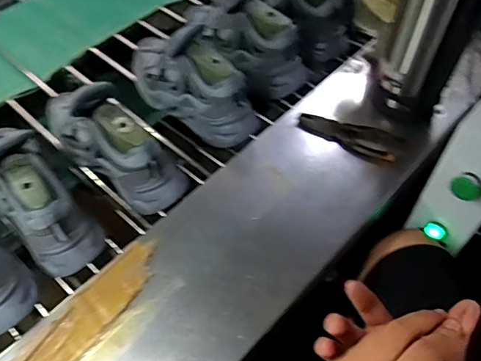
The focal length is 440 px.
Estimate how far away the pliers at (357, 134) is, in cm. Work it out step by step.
Opposite edges: (297, 122), (403, 144)
Actual span parallel to the image plane ≈ 18.5 cm
Span in the image = √((403 - 297)² + (144 - 122)²) = 108 px
Depth = focal length · actual span / span in the image = 440 · 18.5 / 108 = 75.4 cm
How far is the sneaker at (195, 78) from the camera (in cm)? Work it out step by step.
Opposite edges: (148, 37), (241, 143)
Actual span parallel to the image plane ≈ 25.3 cm
Span in the image = √((241 - 148)² + (143 - 37)²) = 141 px
Depth = focal length · actual span / span in the image = 440 · 25.3 / 141 = 79.0 cm
